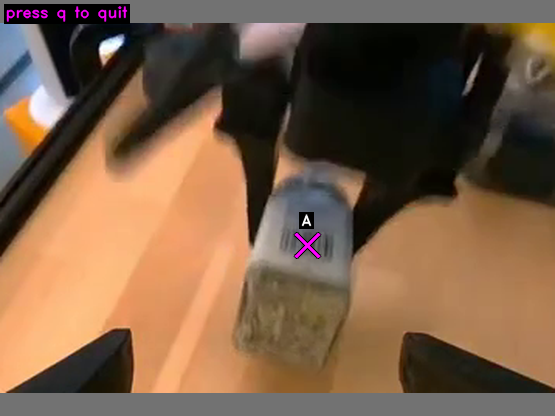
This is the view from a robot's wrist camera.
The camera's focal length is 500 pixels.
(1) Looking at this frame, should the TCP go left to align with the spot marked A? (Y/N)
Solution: N
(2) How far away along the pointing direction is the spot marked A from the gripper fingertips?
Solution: About 11.1 centimeters
